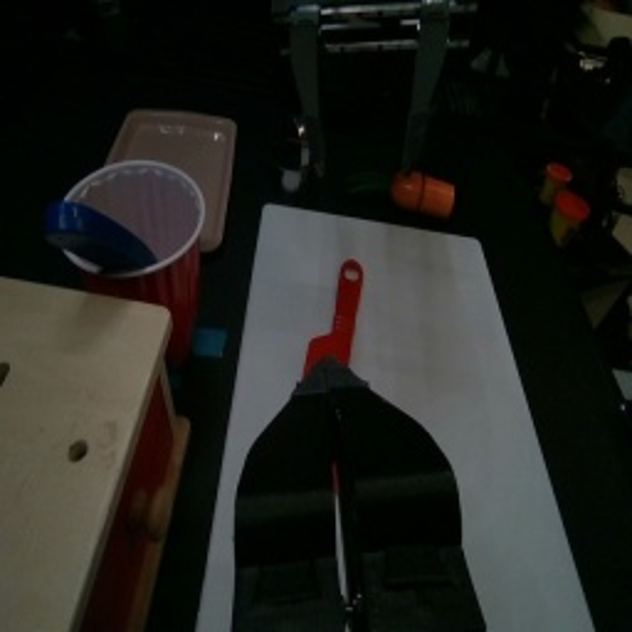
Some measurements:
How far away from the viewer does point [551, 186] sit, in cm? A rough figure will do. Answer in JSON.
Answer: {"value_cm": 72}
